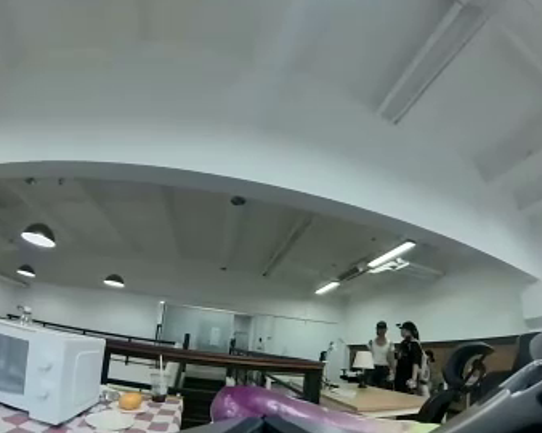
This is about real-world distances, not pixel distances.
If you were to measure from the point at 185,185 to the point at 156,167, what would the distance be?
241 millimetres

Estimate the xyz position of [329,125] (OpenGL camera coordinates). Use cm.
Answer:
(50.7, 80.8, -217.4)

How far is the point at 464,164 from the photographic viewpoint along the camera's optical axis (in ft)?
8.70

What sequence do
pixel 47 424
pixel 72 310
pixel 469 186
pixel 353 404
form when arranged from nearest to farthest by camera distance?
pixel 47 424 < pixel 353 404 < pixel 469 186 < pixel 72 310

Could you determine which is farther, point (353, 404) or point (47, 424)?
point (353, 404)

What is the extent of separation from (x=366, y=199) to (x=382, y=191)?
0.22m

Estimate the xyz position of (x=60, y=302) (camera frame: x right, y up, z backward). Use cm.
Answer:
(-450.8, -151.8, -388.4)

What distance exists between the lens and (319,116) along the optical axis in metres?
2.19

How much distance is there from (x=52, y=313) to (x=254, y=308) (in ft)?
14.62

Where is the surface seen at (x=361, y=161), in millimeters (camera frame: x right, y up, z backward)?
(766, 494, -2095)

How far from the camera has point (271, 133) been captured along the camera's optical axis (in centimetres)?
196.1

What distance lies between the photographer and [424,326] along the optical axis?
3887mm

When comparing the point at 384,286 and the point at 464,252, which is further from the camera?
the point at 384,286

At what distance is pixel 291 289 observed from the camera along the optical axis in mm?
5141

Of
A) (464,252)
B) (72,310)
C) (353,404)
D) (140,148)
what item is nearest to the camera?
(353,404)

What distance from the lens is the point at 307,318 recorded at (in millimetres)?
4887

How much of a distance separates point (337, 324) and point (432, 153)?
155.83 inches

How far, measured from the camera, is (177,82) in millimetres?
1984

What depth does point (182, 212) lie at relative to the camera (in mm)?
3725

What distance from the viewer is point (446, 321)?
3.54 meters

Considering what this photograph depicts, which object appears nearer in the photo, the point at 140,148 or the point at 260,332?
the point at 140,148

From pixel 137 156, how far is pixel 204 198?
181.9 cm

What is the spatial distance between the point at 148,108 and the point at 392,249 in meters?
3.80
